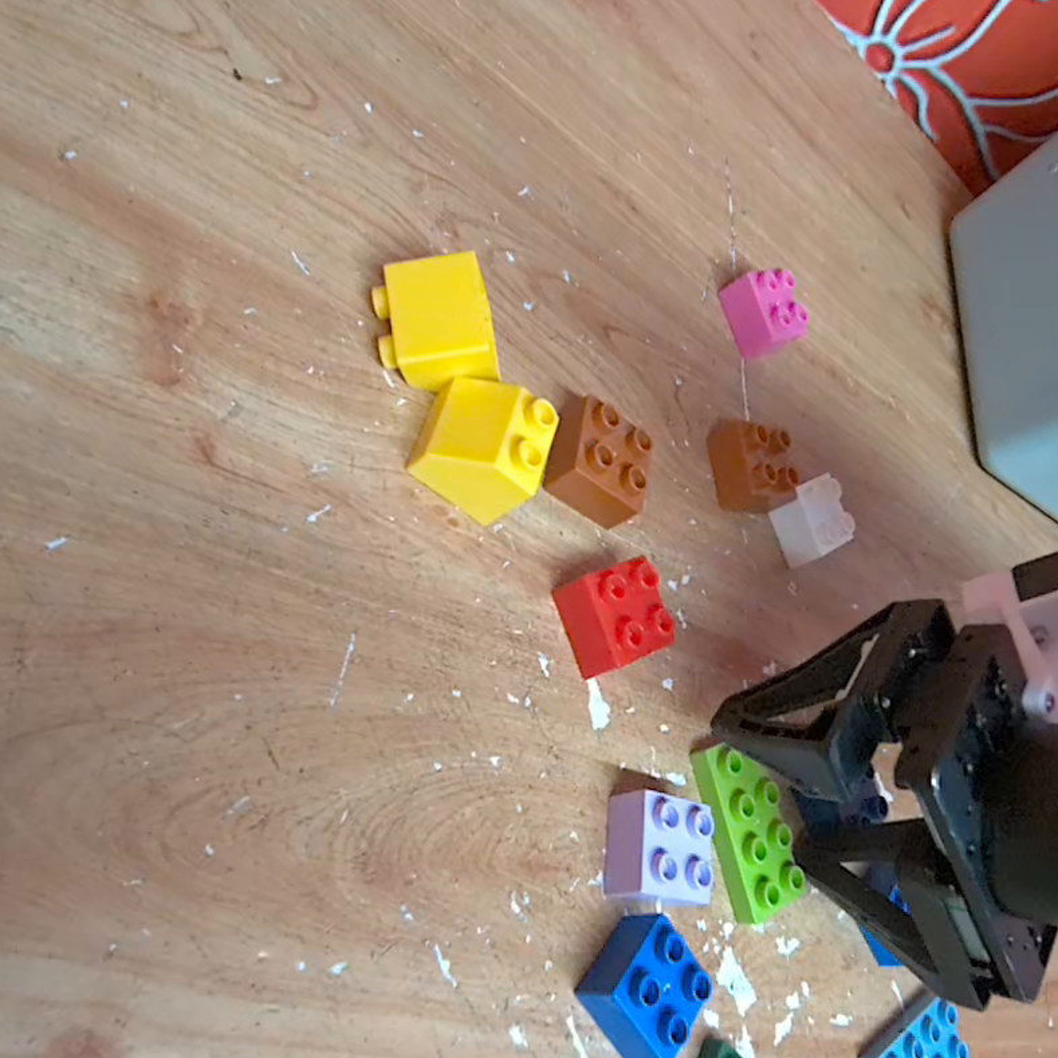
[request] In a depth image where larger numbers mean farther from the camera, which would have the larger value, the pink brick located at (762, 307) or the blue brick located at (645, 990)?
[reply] the pink brick
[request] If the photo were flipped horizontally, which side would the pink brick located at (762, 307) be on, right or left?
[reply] left
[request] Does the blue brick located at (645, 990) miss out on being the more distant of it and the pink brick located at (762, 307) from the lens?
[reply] yes
